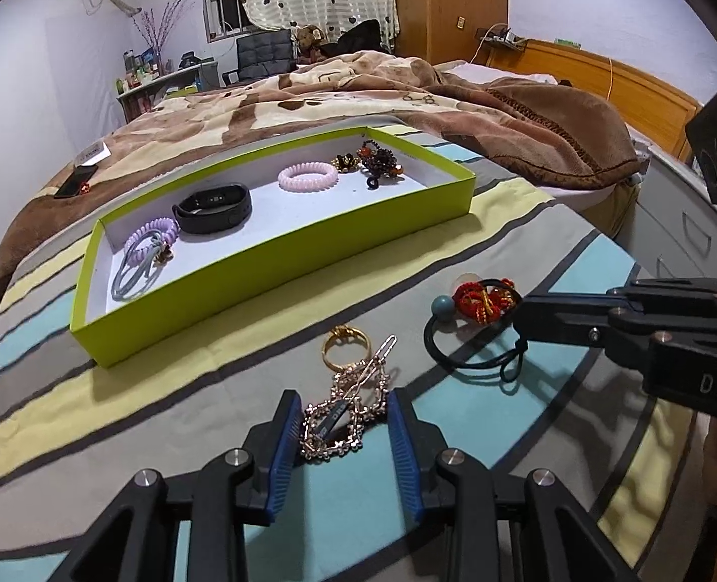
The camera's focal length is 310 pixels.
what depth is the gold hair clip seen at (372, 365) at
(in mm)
The range from the camera to the gold hair clip seen at (372, 365) is 133 mm.
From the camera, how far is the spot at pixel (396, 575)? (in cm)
From the viewpoint of this photo, the spot at pixel (396, 575) is 7.3 cm away.
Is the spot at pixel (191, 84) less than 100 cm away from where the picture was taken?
No
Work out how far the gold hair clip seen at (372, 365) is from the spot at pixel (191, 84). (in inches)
The segment joining the gold hair clip seen at (372, 365) and the spot at pixel (191, 84) has a length of 101.2 in.
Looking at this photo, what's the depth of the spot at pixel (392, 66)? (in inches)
The estimated depth of the spot at pixel (392, 66) from the camera is 41.6 in.
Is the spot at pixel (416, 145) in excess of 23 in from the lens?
No
